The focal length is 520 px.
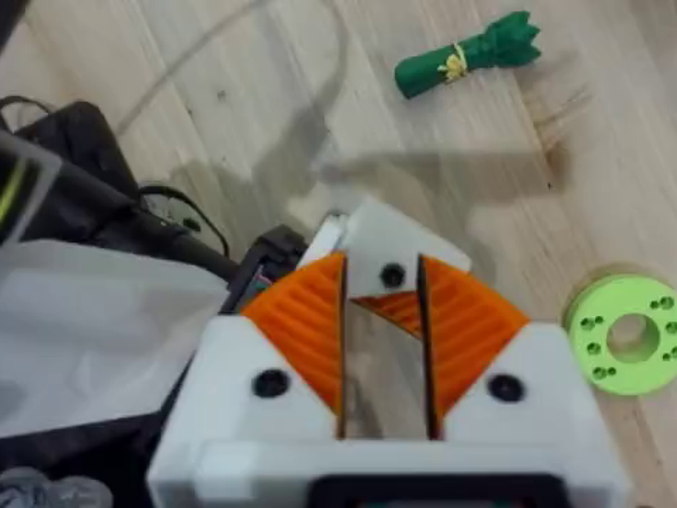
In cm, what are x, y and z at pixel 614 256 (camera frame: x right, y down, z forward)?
(20.4, 0.2, 36.7)

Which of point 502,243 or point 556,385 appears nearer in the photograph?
point 556,385

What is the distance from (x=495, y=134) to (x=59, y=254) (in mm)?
301

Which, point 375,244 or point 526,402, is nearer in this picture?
point 526,402

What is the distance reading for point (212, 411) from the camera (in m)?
0.12

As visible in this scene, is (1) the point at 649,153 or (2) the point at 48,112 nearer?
(1) the point at 649,153

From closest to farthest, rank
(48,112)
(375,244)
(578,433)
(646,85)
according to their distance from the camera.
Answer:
(578,433) < (375,244) < (646,85) < (48,112)

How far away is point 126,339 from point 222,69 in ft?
0.88

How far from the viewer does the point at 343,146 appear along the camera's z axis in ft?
1.25

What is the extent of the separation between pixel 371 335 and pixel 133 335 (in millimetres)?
247

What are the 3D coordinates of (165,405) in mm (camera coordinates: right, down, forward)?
(-64, 56, 198)

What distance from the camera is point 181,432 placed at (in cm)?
11.2

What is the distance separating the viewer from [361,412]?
16.10 inches

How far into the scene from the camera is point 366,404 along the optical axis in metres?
0.41

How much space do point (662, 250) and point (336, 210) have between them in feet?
0.80

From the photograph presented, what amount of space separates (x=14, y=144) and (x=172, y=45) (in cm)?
30.8

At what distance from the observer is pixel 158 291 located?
174 millimetres

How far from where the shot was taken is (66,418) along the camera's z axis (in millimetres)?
167

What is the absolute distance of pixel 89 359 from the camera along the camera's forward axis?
16.2 cm

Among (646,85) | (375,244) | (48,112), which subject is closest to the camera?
(375,244)

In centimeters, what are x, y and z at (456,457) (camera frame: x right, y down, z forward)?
(2.3, 3.9, 9.8)

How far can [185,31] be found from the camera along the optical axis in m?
0.38

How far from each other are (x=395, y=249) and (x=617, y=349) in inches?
10.21
